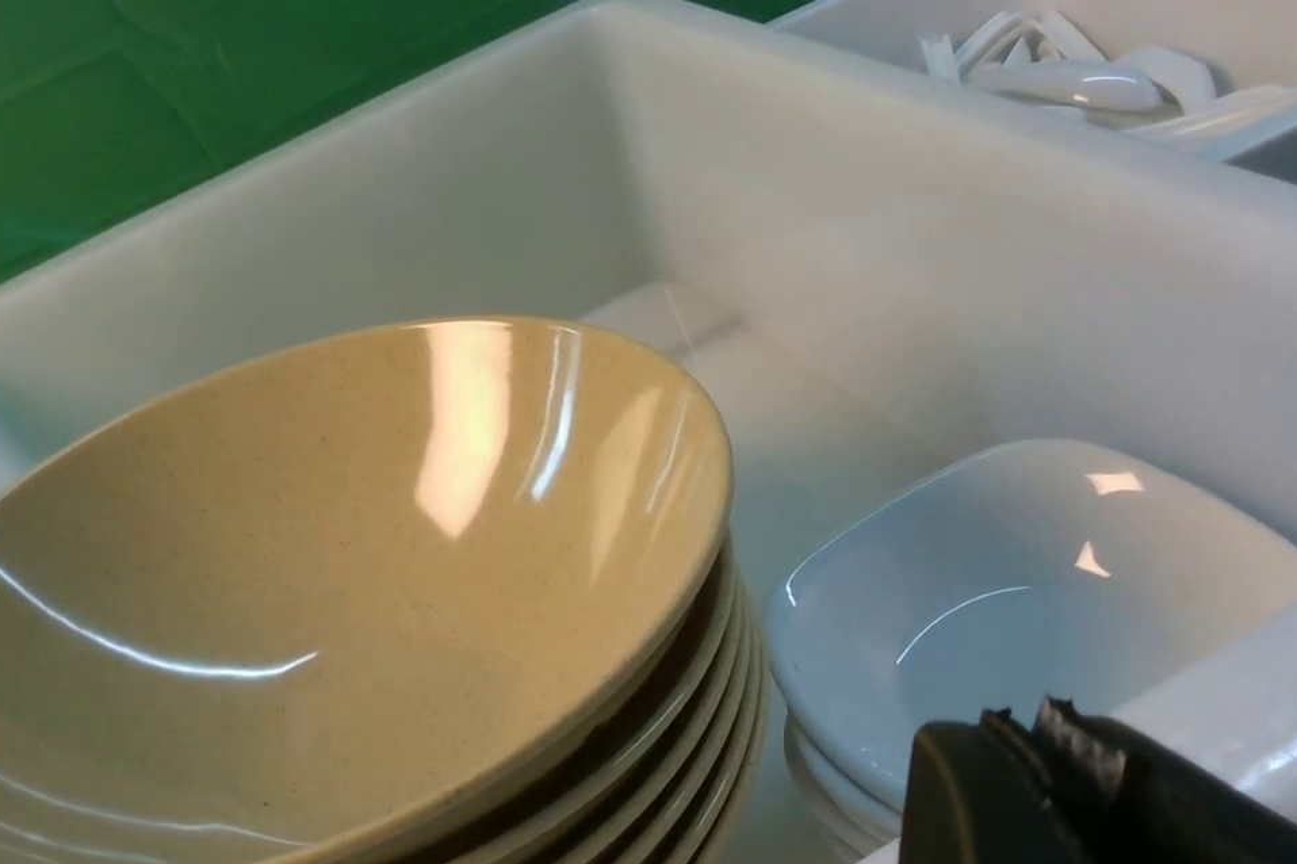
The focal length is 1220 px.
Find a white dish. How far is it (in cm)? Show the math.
Pixel: (1020, 582)
Opposite edges: (799, 721), (1204, 488)
Size in pixels = sqrt((1204 - 799)**2 + (721 - 488)**2) = 467 px
True size ~ 13.0 cm
Distance = focal length * true size / size in pixels = 1220 * 13.0 / 467 = 34.0 cm
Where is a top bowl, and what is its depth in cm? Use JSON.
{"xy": [290, 582], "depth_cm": 38.1}
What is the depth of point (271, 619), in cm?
37.7
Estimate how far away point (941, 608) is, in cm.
35.0
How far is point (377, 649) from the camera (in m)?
0.374
